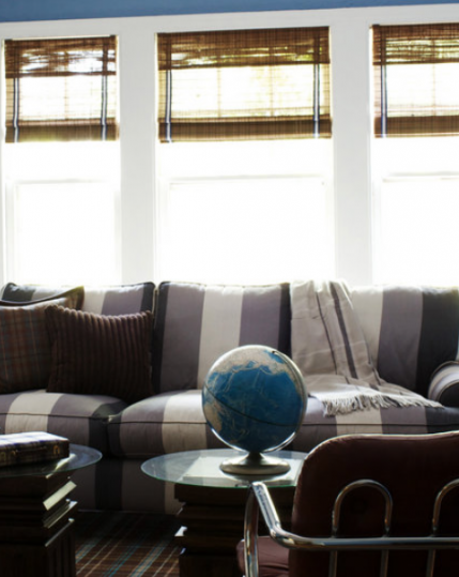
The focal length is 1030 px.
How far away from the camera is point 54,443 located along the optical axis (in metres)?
3.14

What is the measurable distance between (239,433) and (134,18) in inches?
134

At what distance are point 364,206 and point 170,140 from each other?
110 cm

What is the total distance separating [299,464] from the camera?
10.0 ft

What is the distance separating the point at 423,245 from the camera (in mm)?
5585

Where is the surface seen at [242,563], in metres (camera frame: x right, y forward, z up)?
(0.03, 2.32, -0.63)

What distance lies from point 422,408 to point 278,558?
1792 mm

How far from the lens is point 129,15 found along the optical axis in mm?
5676

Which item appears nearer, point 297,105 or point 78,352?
point 78,352

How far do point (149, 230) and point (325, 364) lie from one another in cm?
160

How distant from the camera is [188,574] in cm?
295

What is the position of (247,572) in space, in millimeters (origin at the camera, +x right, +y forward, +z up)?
(40, 2142, -600)

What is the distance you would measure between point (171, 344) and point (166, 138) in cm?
147

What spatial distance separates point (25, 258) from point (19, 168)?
0.50m

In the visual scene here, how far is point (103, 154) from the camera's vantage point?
18.8 ft

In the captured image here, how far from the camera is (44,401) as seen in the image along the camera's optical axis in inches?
163

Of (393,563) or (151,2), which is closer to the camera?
(393,563)

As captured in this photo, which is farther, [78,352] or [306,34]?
[306,34]

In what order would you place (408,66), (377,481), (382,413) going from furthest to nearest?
(408,66)
(382,413)
(377,481)

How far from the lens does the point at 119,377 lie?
434 cm

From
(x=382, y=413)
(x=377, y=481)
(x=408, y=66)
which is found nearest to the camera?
(x=377, y=481)

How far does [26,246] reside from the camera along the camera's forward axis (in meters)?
5.76

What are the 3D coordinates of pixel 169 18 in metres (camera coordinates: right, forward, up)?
(-0.33, 5.63, 1.44)
